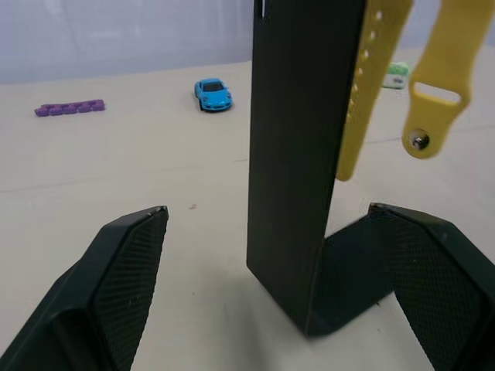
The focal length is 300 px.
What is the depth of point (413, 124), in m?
0.145
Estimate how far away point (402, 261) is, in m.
0.083
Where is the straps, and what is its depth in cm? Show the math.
Position in the image: (437, 62)
Edge pixels: (414, 67), (471, 83)
Apparent size = √((471 − 414)² + (83 − 67)²) = 59 px
Real size ≈ 2.4 cm
Depth = focal length × real size / apparent size = 300 × 2.4 / 59 = 12.2 cm
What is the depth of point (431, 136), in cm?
14.1
